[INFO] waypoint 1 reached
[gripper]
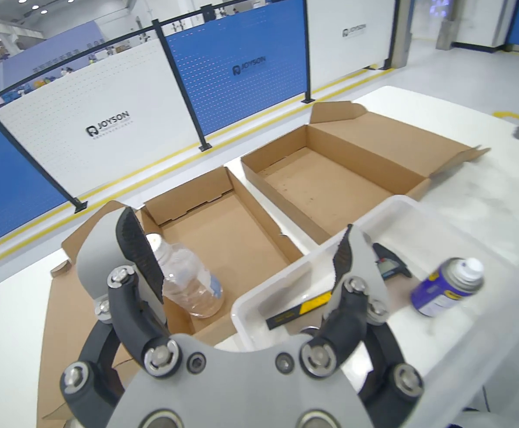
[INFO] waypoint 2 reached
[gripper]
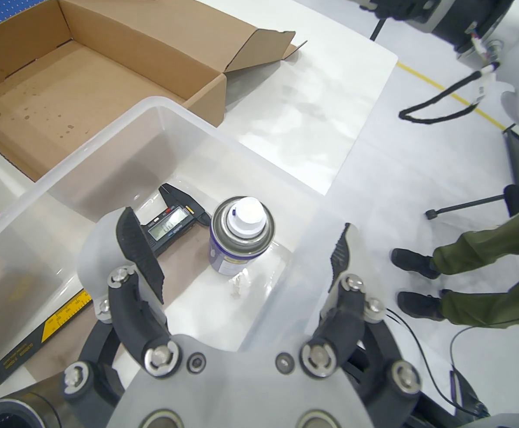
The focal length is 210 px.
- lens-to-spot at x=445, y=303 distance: 90.7 cm.
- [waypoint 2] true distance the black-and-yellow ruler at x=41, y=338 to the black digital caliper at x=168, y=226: 14.4 cm.
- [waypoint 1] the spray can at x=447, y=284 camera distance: 22.9 cm.
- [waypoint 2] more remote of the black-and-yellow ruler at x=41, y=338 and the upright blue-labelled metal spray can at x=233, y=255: The black-and-yellow ruler.
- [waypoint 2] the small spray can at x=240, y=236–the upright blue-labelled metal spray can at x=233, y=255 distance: 1.4 cm.
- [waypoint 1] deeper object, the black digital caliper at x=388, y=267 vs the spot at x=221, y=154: The spot at x=221, y=154.
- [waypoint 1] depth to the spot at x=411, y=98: 69.7 cm.
